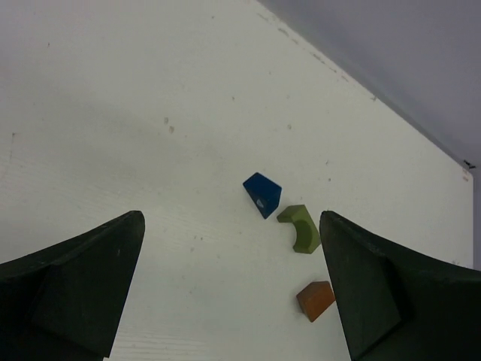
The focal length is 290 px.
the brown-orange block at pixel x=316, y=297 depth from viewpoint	0.386 meters
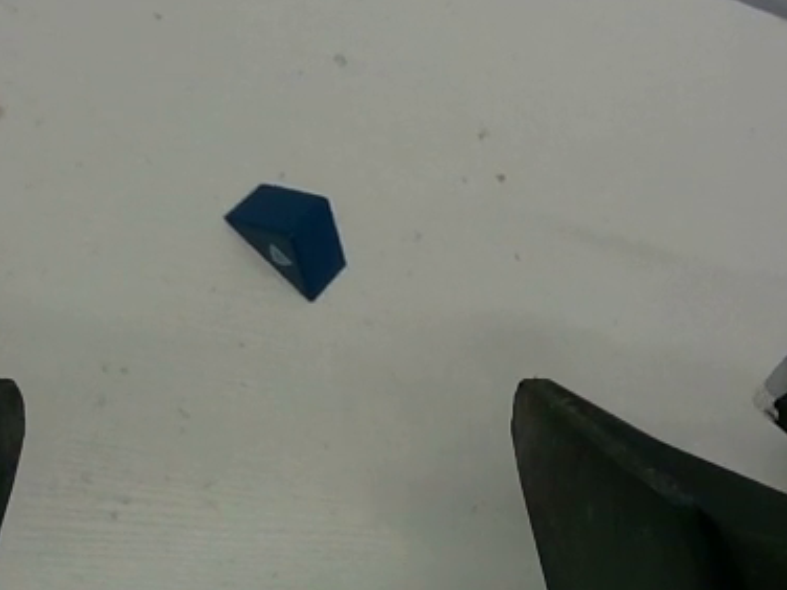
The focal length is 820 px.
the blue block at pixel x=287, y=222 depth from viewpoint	0.362 meters
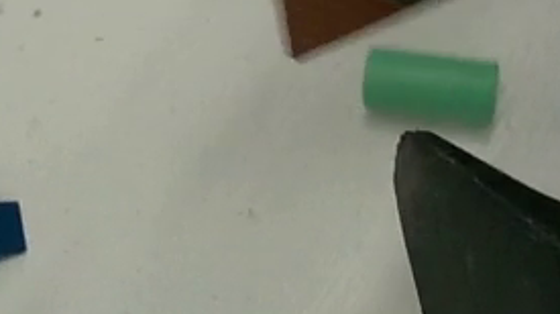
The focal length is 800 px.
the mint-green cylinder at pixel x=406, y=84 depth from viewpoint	0.370 meters
